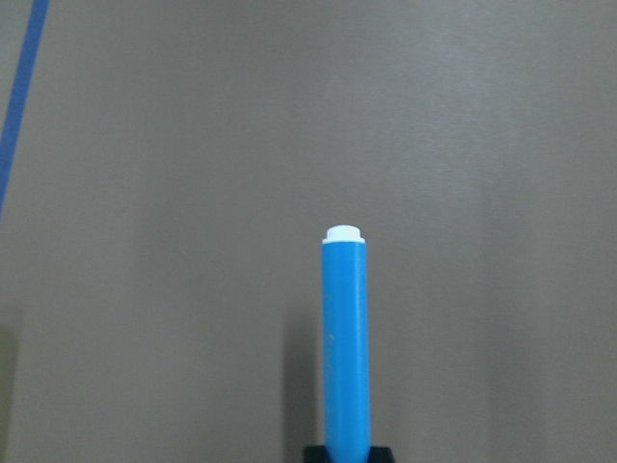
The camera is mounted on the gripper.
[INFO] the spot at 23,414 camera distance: 223 mm
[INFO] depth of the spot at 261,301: 227 mm
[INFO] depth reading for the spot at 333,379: 148 mm
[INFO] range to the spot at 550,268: 221 mm
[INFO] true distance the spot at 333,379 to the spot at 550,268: 138 mm
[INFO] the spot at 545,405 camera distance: 210 mm
